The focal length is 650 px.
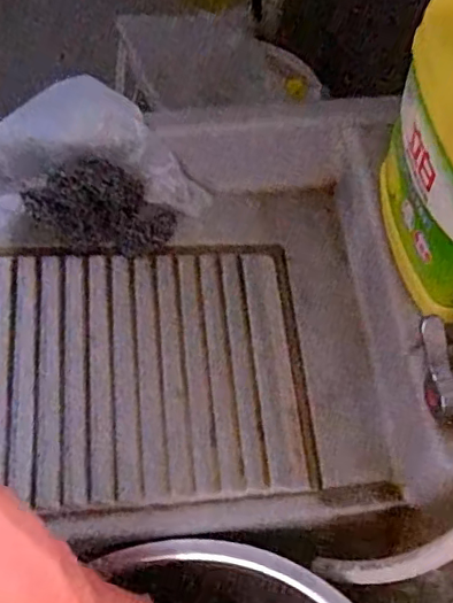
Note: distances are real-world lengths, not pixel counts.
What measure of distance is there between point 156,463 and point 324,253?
0.894 ft

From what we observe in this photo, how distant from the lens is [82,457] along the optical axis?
0.49m

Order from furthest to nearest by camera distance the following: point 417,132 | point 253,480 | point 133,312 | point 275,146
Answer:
point 275,146 → point 133,312 → point 253,480 → point 417,132

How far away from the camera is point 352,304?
0.57m

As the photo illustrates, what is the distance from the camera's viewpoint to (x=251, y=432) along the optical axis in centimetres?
51.1

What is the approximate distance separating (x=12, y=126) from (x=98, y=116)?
0.241 ft

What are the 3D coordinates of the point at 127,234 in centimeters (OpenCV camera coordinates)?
(-8.4, -5.6, 56.7)

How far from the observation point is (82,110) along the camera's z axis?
56.7 cm

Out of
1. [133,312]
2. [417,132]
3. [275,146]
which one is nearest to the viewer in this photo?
[417,132]

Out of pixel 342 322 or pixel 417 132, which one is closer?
pixel 417 132

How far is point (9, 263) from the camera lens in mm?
562

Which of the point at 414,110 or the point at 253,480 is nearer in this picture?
the point at 414,110

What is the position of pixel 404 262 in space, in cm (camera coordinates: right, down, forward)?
(13.5, -3.0, 48.6)

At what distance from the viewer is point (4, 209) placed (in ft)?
1.93

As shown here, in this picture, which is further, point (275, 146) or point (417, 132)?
point (275, 146)

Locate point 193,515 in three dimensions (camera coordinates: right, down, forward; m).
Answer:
(-0.024, 0.159, 0.474)

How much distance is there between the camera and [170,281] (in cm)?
56.0

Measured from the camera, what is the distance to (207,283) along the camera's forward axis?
565mm

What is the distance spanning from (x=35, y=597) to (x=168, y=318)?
0.807 ft

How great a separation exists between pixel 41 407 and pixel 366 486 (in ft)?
0.85

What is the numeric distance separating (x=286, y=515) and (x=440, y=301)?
19.9 centimetres

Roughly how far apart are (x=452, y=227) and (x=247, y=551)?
0.906 feet

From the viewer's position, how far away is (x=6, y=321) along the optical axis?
0.54 meters
